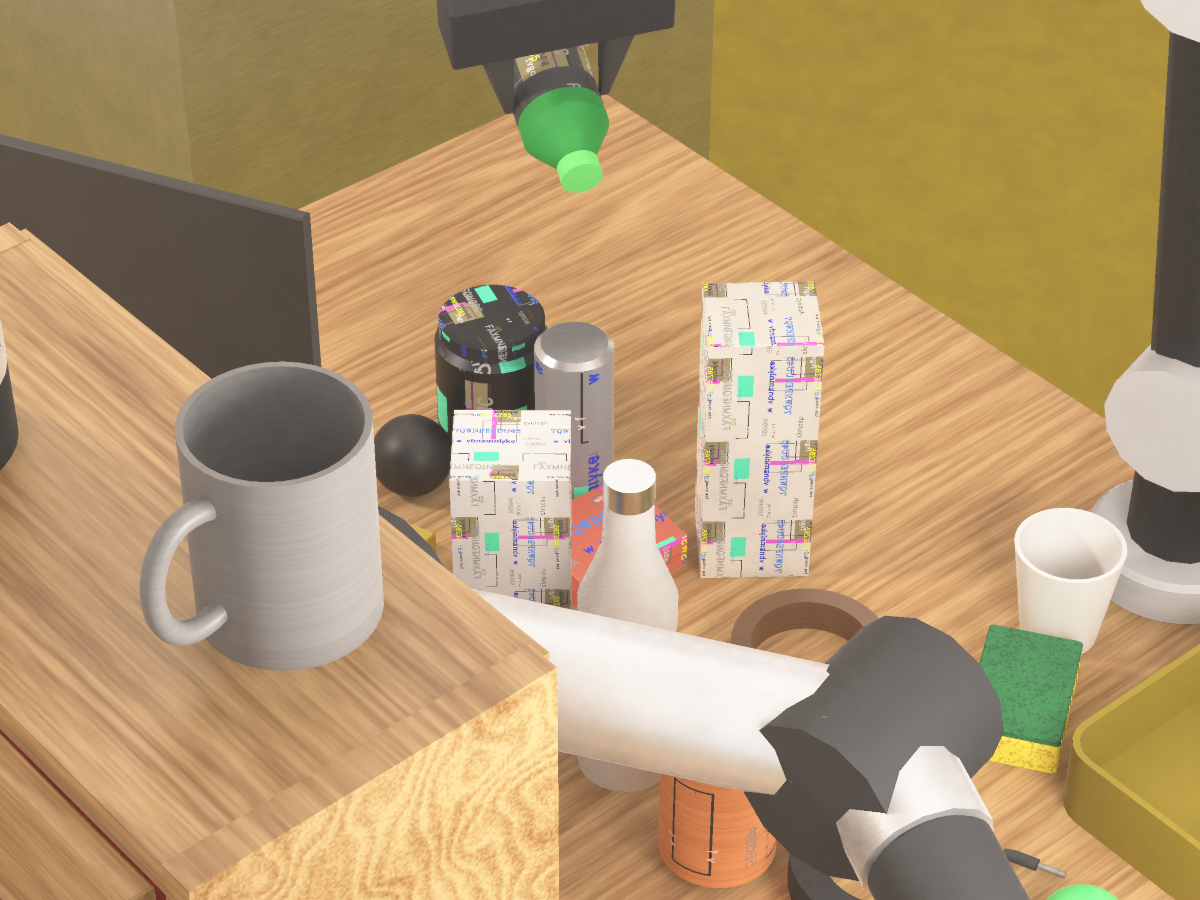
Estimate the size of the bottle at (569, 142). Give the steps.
True size ≈ 10.3 cm
Opposite edges: (540, 55), (585, 190)
Size in the image = √((585 − 540)² + (190 − 55)²) = 142 px
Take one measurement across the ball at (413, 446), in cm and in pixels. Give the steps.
True size ≈ 5.6 cm
Opposite edges: (413, 414), (413, 496)
Size in the image = 496 − 414 = 82 px
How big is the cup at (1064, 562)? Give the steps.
True size ≈ 8.5 cm
Opposite edges: (1039, 632), (1083, 510)
Size in the image = √((1083 − 1039)² + (632 − 510)²) = 130 px
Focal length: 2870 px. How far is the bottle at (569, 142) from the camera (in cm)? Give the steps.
Depth = focal length × true size / size in the image = 2870 × 10.3 / 142 = 208.2 cm
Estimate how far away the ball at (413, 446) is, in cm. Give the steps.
Depth = focal length × true size / size in the image = 2870 × 5.6 / 82 = 196.0 cm
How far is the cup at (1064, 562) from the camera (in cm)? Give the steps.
Depth = focal length × true size / size in the image = 2870 × 8.5 / 130 = 187.7 cm
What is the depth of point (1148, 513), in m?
1.868
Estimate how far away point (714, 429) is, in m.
1.833
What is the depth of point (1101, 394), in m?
3.047
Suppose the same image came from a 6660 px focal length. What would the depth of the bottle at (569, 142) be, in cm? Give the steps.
Depth = focal length × true size / size in the image = 6660 × 10.3 / 142 = 483.1 cm
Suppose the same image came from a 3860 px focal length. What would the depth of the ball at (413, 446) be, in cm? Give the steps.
Depth = focal length × true size / size in the image = 3860 × 5.6 / 82 = 263.6 cm
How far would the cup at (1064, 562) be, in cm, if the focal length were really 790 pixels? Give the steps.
Depth = focal length × true size / size in the image = 790 × 8.5 / 130 = 51.7 cm
